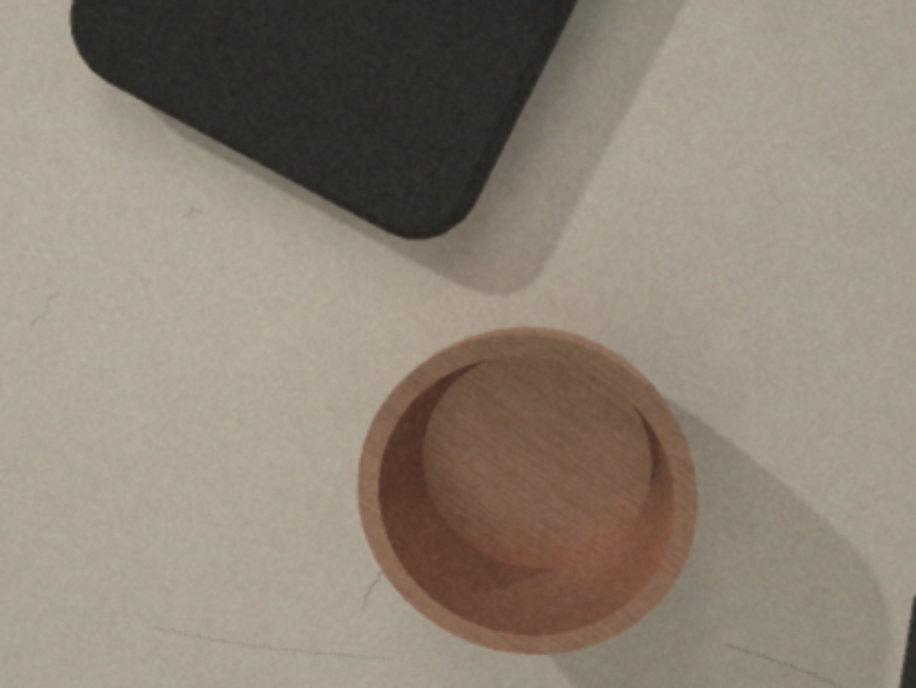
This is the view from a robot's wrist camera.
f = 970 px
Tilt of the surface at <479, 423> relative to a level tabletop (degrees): 0
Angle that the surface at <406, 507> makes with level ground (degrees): 76
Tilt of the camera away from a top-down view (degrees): 18
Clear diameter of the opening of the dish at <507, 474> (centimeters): 4.8
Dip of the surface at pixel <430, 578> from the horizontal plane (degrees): 84
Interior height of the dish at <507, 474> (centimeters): 1.6
